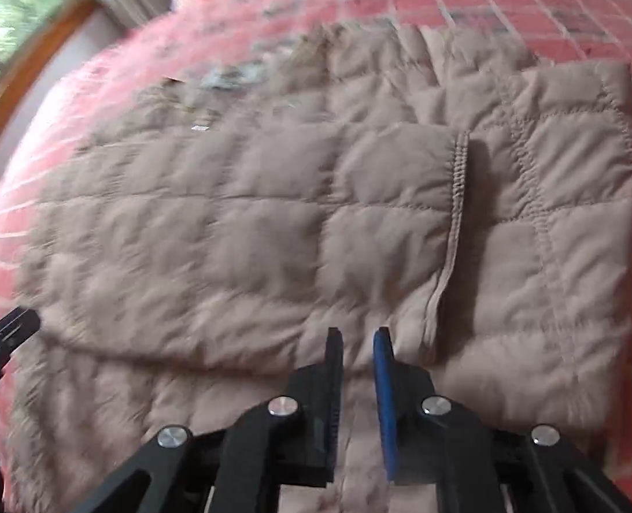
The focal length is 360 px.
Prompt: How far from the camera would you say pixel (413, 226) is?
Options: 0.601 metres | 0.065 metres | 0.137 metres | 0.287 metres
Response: 0.137 metres

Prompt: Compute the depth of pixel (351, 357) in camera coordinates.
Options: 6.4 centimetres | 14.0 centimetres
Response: 14.0 centimetres

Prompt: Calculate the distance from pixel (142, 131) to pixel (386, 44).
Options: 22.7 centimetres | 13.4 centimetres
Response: 22.7 centimetres

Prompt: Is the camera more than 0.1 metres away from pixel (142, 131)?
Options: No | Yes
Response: Yes

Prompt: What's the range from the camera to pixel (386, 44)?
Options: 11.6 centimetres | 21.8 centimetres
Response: 21.8 centimetres

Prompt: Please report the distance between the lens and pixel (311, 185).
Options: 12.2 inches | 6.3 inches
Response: 6.3 inches

